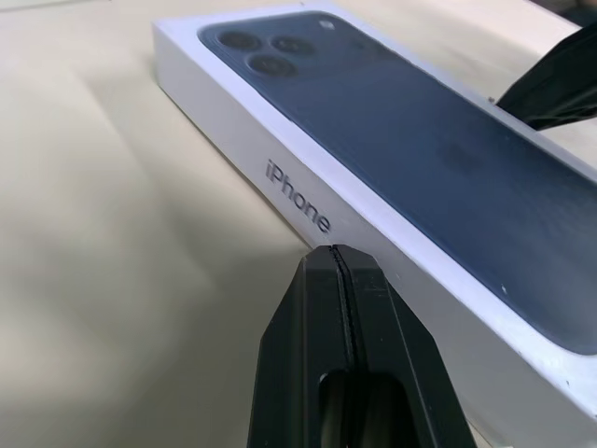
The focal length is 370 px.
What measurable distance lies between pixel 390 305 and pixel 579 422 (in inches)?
1.81

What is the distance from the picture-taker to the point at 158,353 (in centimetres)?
9.8

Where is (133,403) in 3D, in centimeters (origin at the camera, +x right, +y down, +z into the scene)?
(-4.1, 4.4, 9.0)

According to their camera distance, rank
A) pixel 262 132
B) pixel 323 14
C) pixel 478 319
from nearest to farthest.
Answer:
pixel 478 319 → pixel 262 132 → pixel 323 14

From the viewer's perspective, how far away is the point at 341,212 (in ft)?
0.31

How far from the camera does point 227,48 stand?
12.9 cm

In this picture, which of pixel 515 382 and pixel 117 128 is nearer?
pixel 515 382

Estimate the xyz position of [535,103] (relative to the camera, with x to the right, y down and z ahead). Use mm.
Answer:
(95, -49, 145)

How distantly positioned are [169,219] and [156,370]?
0.05 meters

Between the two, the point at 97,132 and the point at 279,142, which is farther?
the point at 97,132

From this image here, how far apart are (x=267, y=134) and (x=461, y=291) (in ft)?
0.21

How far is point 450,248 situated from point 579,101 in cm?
9.9

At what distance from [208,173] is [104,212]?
0.127 ft

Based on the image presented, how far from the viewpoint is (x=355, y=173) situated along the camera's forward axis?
9.7cm

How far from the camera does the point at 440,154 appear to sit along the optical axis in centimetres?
11.1

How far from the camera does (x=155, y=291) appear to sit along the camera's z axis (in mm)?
107

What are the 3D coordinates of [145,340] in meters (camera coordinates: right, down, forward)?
(-0.041, 0.031, 0.099)

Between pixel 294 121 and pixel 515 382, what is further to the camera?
pixel 294 121

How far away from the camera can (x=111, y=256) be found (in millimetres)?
111

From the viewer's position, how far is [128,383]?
92 millimetres

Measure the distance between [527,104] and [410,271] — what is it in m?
0.11

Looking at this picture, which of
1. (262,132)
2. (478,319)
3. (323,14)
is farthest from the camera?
(323,14)

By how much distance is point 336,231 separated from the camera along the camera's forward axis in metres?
0.10
